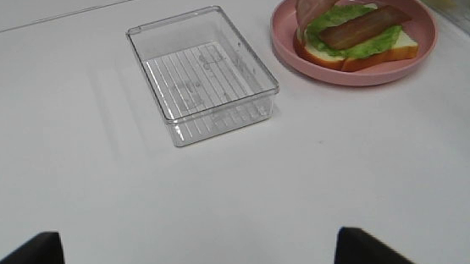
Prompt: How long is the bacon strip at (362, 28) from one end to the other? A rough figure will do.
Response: Estimated 5 inches.

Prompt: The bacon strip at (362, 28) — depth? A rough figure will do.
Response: The camera is 21 inches from the bacon strip at (362, 28).

